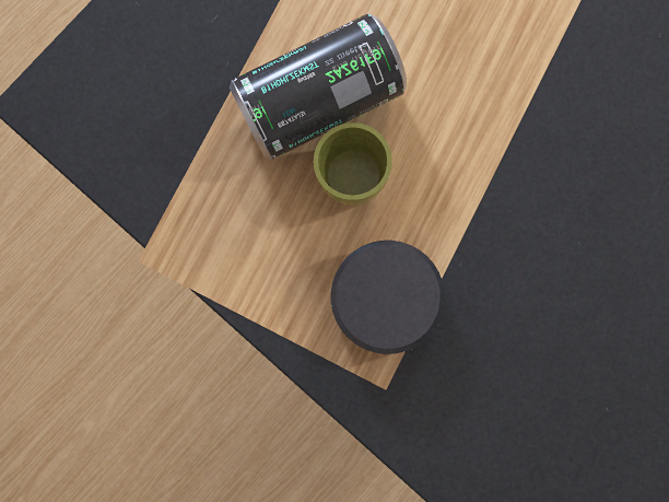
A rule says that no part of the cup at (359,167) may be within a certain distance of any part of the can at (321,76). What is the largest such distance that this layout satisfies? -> 5 mm.
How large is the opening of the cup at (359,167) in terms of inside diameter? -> 51 mm.
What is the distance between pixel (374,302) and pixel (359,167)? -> 114 mm.
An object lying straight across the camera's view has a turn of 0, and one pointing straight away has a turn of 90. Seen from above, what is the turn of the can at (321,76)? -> 27°.
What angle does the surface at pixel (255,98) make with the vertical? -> 87°.
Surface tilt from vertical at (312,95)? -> 65°.
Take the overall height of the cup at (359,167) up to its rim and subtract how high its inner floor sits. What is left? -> 44 mm.
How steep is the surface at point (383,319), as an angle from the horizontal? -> 0°.
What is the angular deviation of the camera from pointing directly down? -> 8°.
